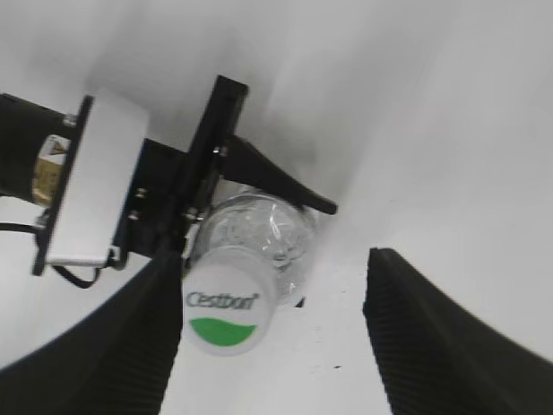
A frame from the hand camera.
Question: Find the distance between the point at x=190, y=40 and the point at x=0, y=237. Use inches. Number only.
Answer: 6.1

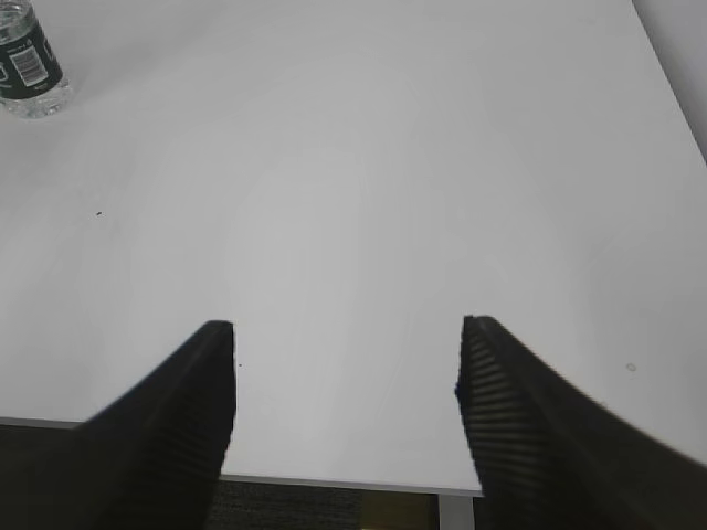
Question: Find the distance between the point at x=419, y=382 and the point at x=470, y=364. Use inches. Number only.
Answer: 8.3

